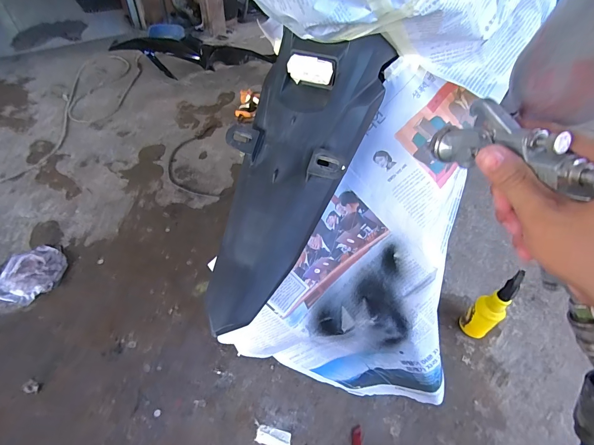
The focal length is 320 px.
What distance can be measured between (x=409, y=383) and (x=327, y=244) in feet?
1.168

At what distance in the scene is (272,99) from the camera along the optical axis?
41.1cm

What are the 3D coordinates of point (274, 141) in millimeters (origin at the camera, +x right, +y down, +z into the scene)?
(-29, -102, 399)

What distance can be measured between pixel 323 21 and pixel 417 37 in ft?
0.518

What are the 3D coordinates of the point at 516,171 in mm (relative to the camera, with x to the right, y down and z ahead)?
(144, -33, 207)

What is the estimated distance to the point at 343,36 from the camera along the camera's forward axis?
350 mm

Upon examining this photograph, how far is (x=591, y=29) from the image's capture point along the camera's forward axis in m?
0.177

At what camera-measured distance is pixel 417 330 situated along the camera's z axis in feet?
1.691

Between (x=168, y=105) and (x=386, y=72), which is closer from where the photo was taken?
(x=386, y=72)

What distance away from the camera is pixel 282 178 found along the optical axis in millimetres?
393

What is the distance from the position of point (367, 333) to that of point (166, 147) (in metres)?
1.363

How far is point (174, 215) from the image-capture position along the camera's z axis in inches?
47.64

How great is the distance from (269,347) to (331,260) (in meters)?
0.197

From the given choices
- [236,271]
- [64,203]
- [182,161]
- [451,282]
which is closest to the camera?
[236,271]

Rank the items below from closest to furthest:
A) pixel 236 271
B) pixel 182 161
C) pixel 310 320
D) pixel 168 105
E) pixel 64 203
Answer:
pixel 236 271
pixel 310 320
pixel 64 203
pixel 182 161
pixel 168 105

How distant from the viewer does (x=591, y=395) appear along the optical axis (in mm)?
264

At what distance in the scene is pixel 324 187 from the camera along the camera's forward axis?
39.6cm

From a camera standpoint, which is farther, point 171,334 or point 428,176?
point 171,334

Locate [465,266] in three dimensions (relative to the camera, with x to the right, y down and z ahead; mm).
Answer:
(609, 158, 1137)

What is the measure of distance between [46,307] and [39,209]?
47.5cm

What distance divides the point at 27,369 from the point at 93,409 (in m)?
0.224

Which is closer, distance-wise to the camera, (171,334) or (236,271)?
(236,271)

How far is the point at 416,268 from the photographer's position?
1.657ft
